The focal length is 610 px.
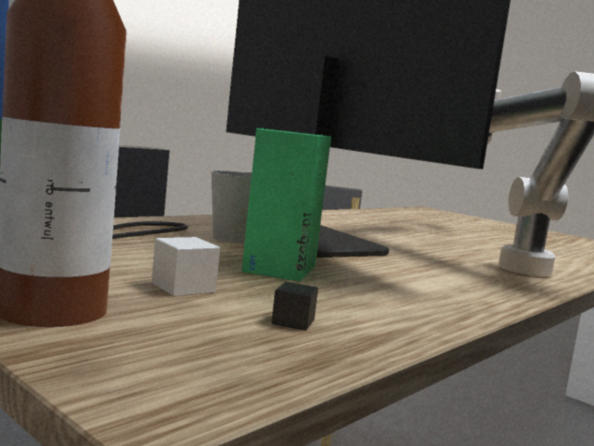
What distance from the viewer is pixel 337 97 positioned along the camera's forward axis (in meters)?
0.895

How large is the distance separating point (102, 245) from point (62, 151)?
3.24 inches

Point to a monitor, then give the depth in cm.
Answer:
[370,72], 83.4 cm

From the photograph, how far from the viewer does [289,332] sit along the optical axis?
1.699 feet

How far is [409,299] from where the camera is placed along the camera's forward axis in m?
0.674

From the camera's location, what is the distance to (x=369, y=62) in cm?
83.8

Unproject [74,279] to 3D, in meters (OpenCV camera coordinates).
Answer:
(-0.172, 0.044, 0.464)

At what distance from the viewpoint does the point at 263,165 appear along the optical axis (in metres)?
0.685

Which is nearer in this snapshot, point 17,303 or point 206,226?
point 17,303

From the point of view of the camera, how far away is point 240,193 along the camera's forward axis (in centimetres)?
85.3

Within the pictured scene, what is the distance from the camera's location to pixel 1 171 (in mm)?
458

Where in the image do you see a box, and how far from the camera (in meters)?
(285,203), 0.685 meters

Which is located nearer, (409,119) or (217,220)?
(409,119)

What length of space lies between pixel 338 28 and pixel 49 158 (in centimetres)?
56.9

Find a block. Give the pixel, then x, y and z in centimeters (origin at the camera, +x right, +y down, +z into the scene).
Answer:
(185, 266), at (-10.7, 4.2, 58.0)

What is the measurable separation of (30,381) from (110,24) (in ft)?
0.850

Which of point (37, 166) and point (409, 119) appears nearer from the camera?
point (37, 166)

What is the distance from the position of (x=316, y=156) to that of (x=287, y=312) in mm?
215

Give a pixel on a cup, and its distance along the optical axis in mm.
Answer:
(230,204), 857 mm

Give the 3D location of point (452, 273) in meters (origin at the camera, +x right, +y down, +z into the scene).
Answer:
(0.215, 0.069, 0.842)

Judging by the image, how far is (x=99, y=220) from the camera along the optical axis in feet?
1.551
